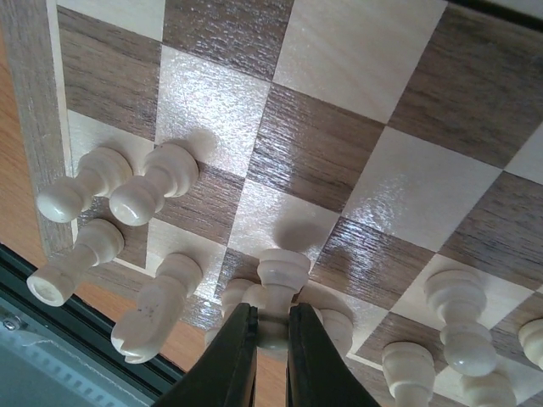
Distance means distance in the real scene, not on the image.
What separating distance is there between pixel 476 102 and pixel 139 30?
0.084m

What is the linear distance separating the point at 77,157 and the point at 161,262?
0.163ft

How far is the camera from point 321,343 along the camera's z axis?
0.215ft

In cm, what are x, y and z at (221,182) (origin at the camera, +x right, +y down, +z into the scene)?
(-1.5, -0.6, 10.5)

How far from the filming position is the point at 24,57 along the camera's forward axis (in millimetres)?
98

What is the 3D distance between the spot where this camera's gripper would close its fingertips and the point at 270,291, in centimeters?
0.7

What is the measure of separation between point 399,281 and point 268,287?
1.70 inches

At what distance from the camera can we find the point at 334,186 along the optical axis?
95 mm

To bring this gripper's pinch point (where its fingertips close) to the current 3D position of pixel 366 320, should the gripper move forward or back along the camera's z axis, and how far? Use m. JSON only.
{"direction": "forward", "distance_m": 0.025}

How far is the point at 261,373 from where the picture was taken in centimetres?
20.2

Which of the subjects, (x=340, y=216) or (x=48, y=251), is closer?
(x=340, y=216)

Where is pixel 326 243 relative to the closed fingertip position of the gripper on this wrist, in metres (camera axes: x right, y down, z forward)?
(0.016, -0.019, 0.011)

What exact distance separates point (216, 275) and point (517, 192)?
0.100 metres

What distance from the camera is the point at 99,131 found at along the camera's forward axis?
4.17 inches

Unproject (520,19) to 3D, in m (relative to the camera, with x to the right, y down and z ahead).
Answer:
(0.049, -0.036, 0.065)

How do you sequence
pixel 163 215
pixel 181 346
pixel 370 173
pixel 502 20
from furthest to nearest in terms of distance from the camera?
pixel 181 346 > pixel 163 215 > pixel 370 173 > pixel 502 20

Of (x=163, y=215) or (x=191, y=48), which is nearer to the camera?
(x=191, y=48)

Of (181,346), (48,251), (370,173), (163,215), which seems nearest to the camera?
(370,173)

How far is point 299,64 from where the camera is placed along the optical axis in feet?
0.262

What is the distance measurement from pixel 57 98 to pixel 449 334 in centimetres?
13.4

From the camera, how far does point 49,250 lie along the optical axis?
14.9cm

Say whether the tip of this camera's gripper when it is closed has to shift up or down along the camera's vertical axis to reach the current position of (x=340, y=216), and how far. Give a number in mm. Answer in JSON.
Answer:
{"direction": "up", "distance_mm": 28}

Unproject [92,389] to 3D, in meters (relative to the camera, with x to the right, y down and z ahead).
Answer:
(-0.152, 0.160, 0.280)

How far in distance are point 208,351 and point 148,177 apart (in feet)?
0.164

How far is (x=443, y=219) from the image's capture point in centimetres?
9.2

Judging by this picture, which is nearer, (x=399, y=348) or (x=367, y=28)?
(x=367, y=28)

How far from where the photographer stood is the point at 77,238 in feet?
0.403
